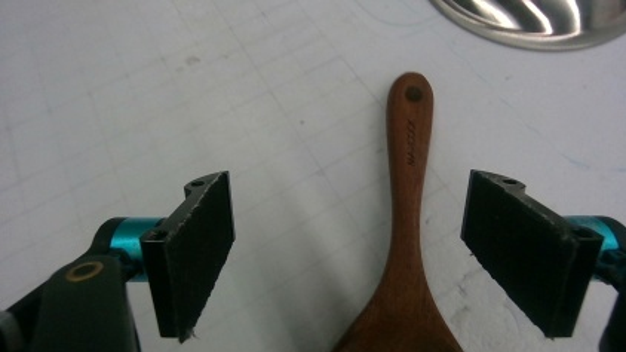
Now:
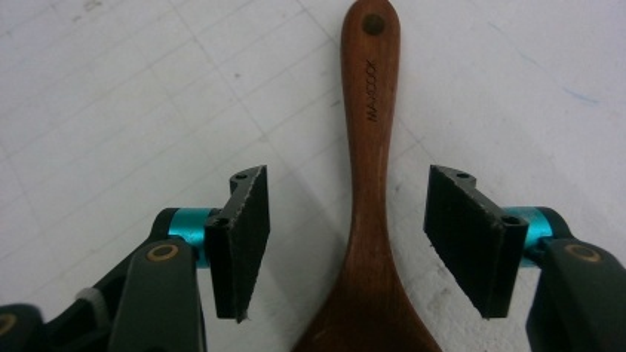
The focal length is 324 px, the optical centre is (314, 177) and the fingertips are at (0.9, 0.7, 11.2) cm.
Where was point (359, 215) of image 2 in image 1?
[397, 236]
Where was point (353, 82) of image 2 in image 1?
[397, 134]
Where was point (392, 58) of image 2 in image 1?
[427, 120]
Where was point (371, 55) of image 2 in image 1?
[411, 116]
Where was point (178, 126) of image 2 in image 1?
[252, 157]
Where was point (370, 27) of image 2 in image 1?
[410, 95]
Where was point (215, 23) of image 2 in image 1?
[287, 81]
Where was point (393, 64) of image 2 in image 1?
[428, 125]
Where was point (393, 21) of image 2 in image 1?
[429, 93]
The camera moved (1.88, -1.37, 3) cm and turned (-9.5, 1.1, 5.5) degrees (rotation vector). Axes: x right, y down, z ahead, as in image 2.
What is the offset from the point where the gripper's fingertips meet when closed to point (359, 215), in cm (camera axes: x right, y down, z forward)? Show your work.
Match in image 1: (397, 236)
Lens distortion: small
Without the rotation = (397, 236) rotated by (9.5, -1.1, -5.5) degrees = (392, 174)
Shift in y = 174 - 215 = -41 px
Pixels from centre = 174 - 177 = -3 px
Depth = (focal length · move down - pixels from centre · move ahead) / shift = (324 · (-1.37) - (-3) · 3) / (-41) = (-443.88 - (-9)) / (-41) = -434.88 / (-41) = 10.6 cm
Right of the camera = (x - centre x) · depth / focal length = (359 - 314) · 10.6 / 324 = 1.5 cm
Down from the camera = (y - centre y) · depth / focal length = (215 - 177) · 10.6 / 324 = 1.2 cm
From the fingertips = (right, down, depth) - fingertips = (1.5, 1.2, 10.6) - (0.9, 0.7, 11.2) = (0.6, 0.5, -0.6) cm
Between the fingers? yes
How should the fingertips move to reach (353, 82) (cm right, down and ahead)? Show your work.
Match in image 1: (397, 134)
Lens distortion: small
Without the rotation = (397, 134) rotated by (9.5, -1.1, -5.5) degrees = (386, 70)
Shift in x = 386 - 353 = 33 px
Pixels from centre = 386 - 314 = 72 px
Depth = (focal length · move right - pixels from centre · move ahead) / shift = (324 · 1.88 - 72 · 3) / 33 = (609.12 - 216) / 33 = 393.12 / 33 = 11.9 cm
Right of the camera = (x - centre x) · depth / focal length = (353 - 314) · 11.9 / 324 = 1.4 cm
Down from the camera = (y - centre y) · depth / focal length = (82 - 177) · 11.9 / 324 = -3.5 cm
From the fingertips = (right, down, depth) - fingertips = (1.4, -3.5, 11.9) - (0.9, 0.7, 11.2) = (0.5, -4.2, 0.7) cm
Between the fingers? no
